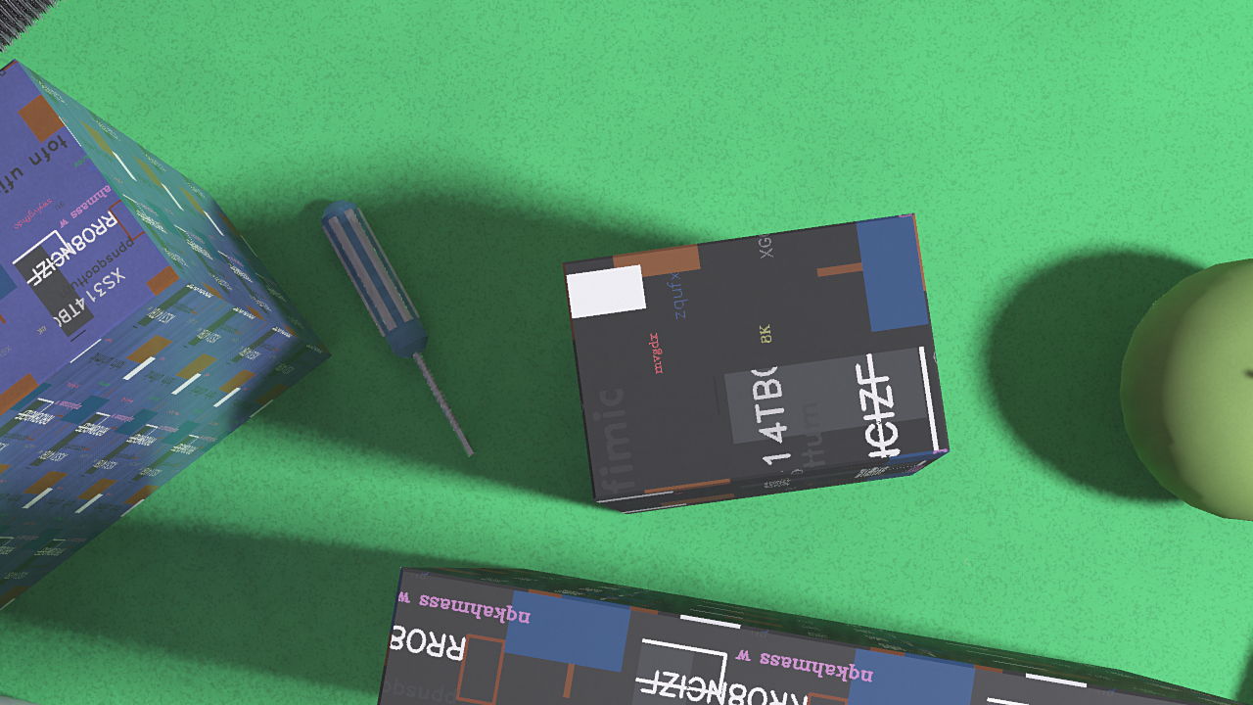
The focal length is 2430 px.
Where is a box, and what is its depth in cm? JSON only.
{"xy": [756, 365], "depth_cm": 64.6}
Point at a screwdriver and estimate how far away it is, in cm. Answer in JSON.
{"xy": [384, 296], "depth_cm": 80.5}
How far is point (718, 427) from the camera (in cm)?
64.5
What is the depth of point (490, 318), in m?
0.816
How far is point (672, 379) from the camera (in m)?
0.647
